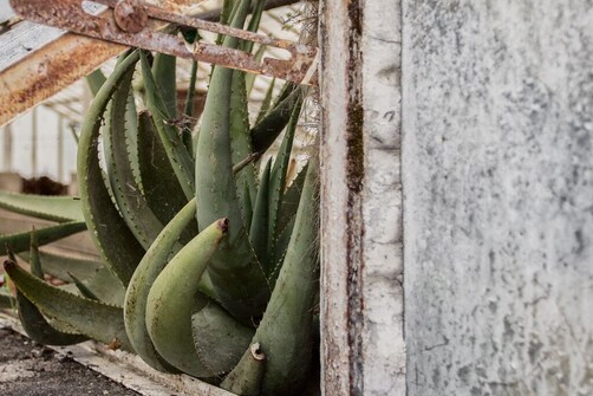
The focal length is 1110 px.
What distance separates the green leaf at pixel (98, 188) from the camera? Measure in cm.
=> 136cm
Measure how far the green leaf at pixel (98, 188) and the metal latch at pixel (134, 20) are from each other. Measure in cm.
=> 43cm
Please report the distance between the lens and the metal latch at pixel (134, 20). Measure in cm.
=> 96cm
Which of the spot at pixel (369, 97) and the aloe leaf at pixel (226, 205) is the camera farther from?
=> The aloe leaf at pixel (226, 205)
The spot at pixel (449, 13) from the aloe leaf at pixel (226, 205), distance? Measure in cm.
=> 37cm
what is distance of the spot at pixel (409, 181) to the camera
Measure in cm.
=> 100cm
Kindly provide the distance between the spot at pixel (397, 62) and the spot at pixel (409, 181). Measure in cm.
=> 11cm
